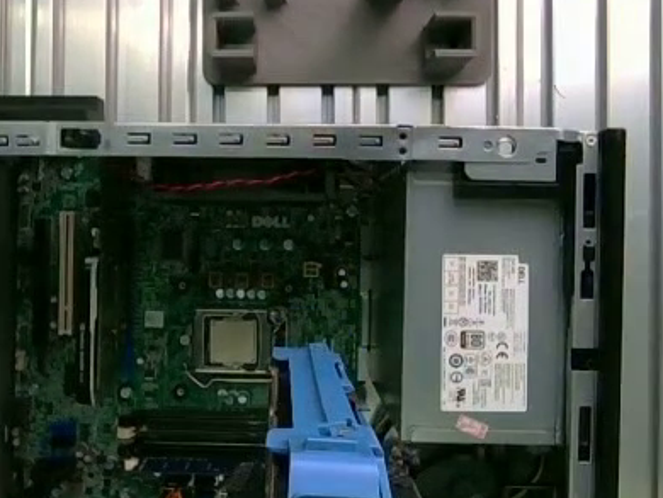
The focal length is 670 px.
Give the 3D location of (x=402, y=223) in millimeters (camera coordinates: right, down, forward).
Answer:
(35, -13, 347)

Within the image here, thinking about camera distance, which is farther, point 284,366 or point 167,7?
point 167,7

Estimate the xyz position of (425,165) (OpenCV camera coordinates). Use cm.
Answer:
(4.6, -4.1, 33.3)

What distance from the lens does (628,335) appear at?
19.84 inches

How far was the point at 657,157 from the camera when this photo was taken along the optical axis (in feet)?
1.644

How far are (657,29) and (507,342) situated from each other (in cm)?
30.0

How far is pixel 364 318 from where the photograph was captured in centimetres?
47.9

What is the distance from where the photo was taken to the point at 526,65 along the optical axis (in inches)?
19.46

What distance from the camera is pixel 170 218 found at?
46.6 cm

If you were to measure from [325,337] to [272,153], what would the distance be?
7.64 inches

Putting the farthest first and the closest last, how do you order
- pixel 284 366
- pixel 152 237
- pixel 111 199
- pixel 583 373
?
1. pixel 152 237
2. pixel 111 199
3. pixel 583 373
4. pixel 284 366

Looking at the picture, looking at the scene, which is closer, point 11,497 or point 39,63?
point 11,497

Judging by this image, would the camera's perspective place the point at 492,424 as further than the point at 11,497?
No

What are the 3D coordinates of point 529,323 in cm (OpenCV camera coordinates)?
(9.6, 3.6, 33.9)

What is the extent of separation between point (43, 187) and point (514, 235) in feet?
1.048

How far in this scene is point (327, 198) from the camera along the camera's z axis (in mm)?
465

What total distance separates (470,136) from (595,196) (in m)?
0.067

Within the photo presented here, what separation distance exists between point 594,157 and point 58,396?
0.376 meters

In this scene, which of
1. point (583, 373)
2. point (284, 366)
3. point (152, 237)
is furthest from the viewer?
point (152, 237)

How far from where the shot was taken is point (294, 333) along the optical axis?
474 millimetres

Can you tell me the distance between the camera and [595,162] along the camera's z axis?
32.9cm

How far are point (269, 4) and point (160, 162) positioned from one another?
19.9 centimetres

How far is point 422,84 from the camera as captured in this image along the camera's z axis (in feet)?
1.591
